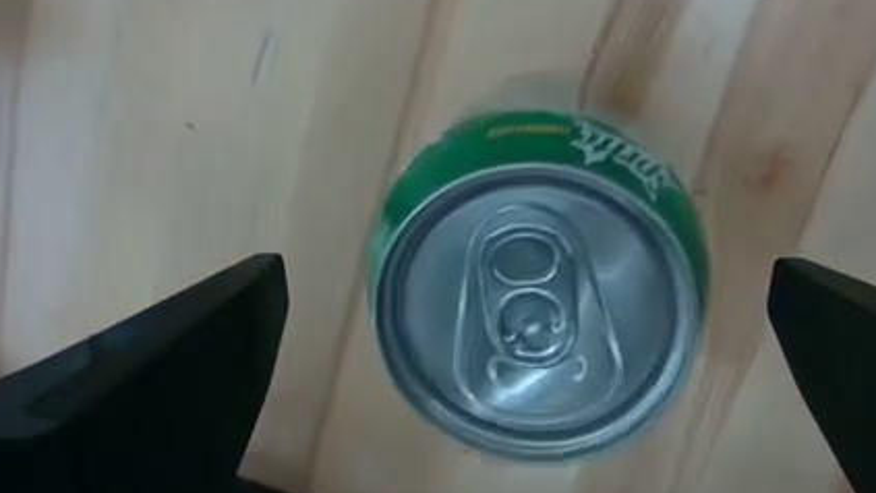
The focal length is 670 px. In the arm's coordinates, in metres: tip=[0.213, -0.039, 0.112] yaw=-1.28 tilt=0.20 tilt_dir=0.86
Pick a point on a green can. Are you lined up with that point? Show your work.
Green can: at (539, 276)
Going straight down, the gripper lands at: (531, 284)
Offset right in the image ≈ 0.001 m
Offset up in the image ≈ 0.001 m
Image right, in the arm's axes = (cos(yaw), sin(yaw)) = (cos(-1.28), sin(-1.28)) = (0.287, -0.958)
Image up, in the arm's axes = (-sin(yaw), cos(yaw)) = (0.958, 0.287)
Move = offset right × image right + offset up × image up = 0.001 × (0.287, -0.958) + 0.001 × (0.958, 0.287) = (0.001, -0.001) m
Target = tip + move = (0.213, -0.039) + (0.001, -0.001) = (0.214, -0.040) m
Length of the move = √(0.001² + (-0.001)²) = 0.001 m
Lined up (within 0.02 m)? 0.001 < 0.02, so yes
